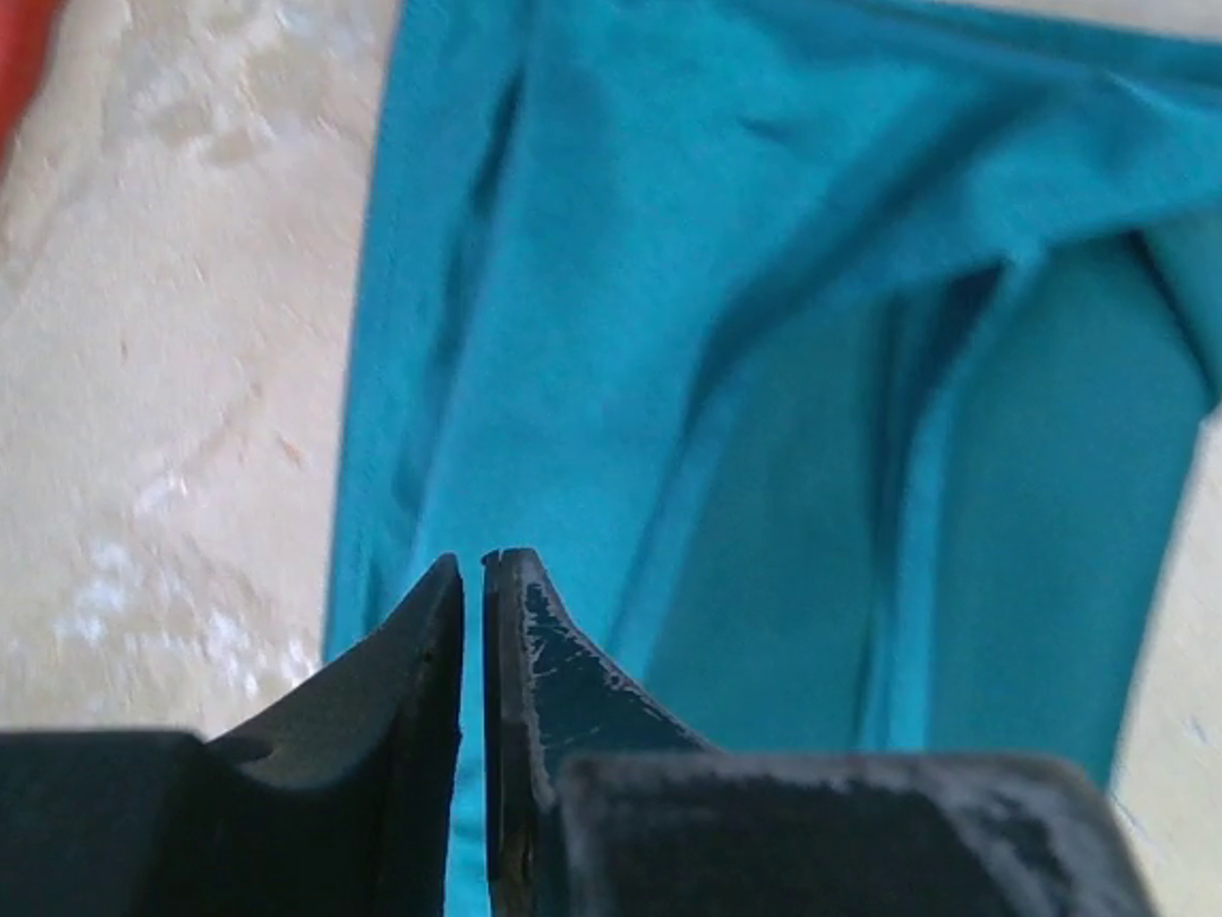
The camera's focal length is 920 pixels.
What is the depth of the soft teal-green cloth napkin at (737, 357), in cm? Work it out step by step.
Physical size: about 18.7 cm
Edge pixels: (359, 303), (1199, 425)
Size in the image = sqrt((1199 - 359)^2 + (425 - 303)^2) = 849 px
Distance = focal length * physical size / size in the image = 920 * 18.7 / 849 = 20.3 cm
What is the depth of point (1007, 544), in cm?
20.4
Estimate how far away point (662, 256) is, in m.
0.198
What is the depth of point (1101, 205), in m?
0.157
